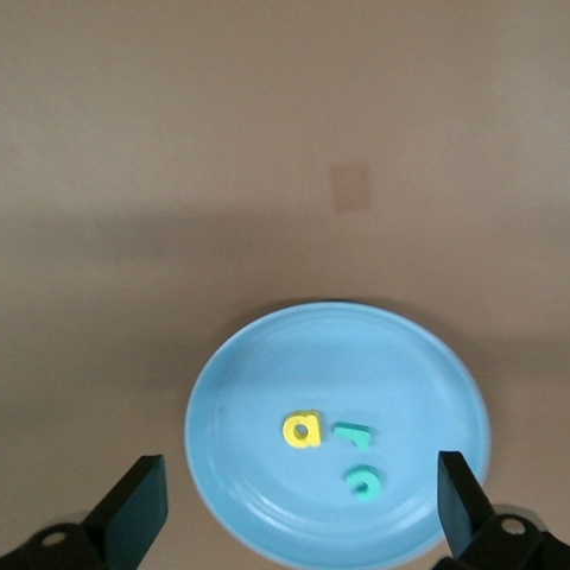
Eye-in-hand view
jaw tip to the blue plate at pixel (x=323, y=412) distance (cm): 15.5
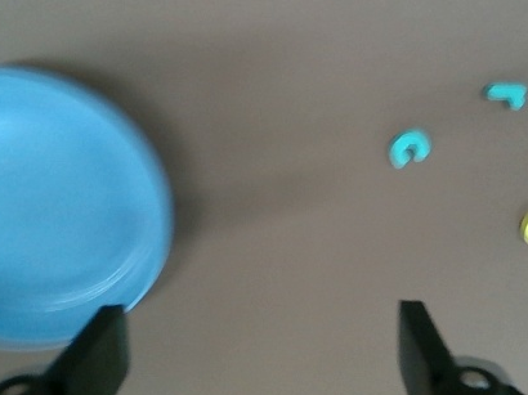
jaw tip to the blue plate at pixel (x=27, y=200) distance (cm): 24.9
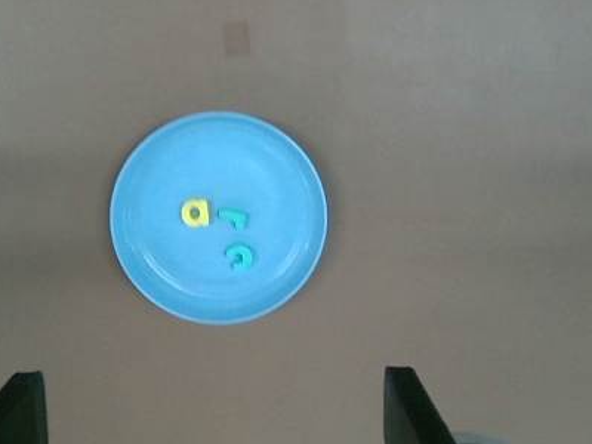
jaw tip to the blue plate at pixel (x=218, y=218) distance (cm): 38.2
